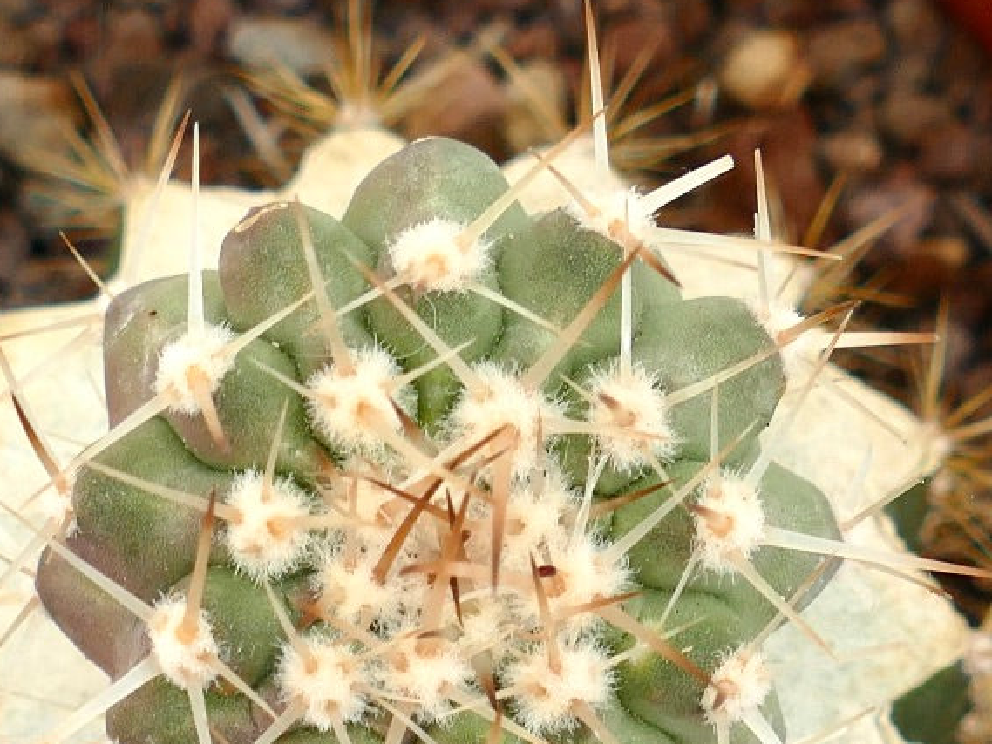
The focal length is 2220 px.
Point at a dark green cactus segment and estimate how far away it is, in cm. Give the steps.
Position in the image: (438, 307)
Edges: (428, 140), (441, 415)
Size in pixels = √((441 − 428)² + (415 − 140)²) = 275 px
True size ≈ 1.8 cm
Distance = focal length × true size ÷ size in pixels = 2220 × 1.8 ÷ 275 = 14.5 cm
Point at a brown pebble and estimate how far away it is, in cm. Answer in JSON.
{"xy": [18, 110], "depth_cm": 22.9}
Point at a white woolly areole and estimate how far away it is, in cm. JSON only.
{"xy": [267, 525], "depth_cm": 13.3}
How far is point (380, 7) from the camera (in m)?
0.234
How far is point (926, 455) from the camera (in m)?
0.180
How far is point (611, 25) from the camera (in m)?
0.233
